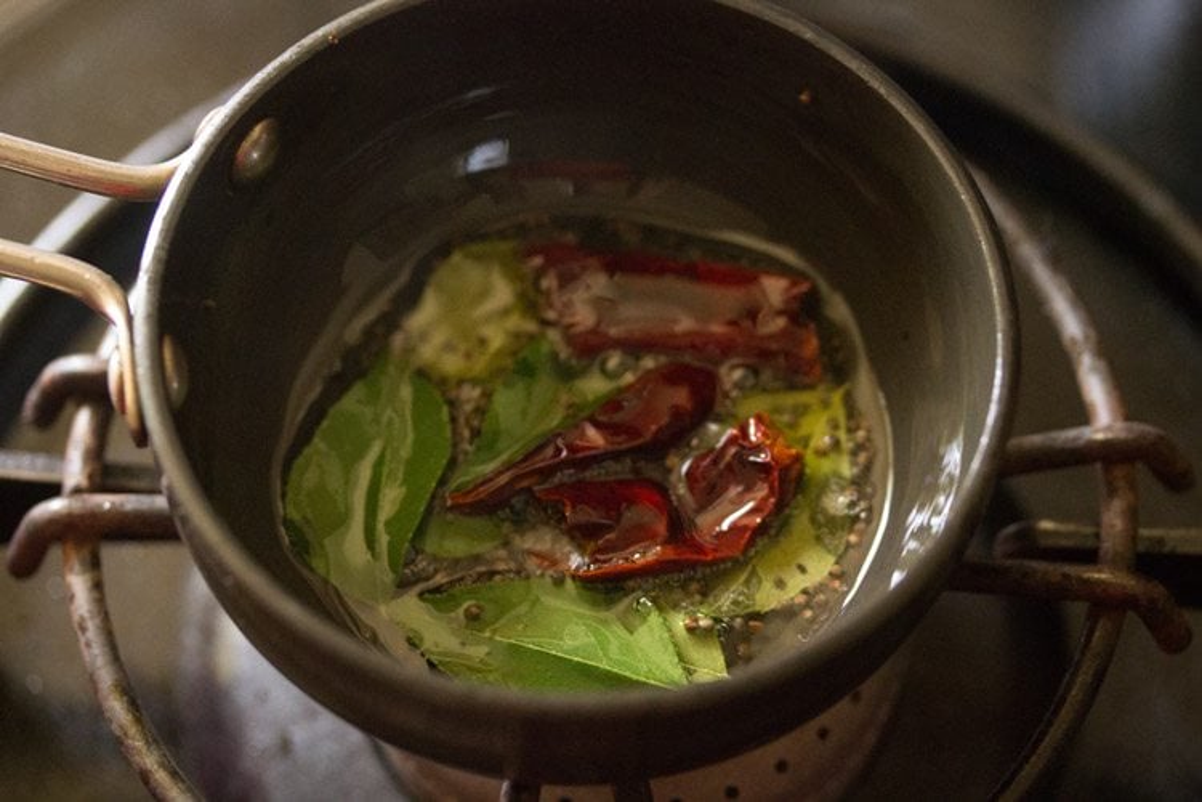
- depth of the split red chili seen at (678, 308)
- approximately 26 centimetres
- depth of the green curry leaf seen at (542, 637)
- approximately 23 centimetres
- depth of the shiny metal rivet seen at (175, 371)
- approximately 22 centimetres
- What would the green curry leaf seen at (542, 637) measure tip to tip?
- approximately 3 centimetres
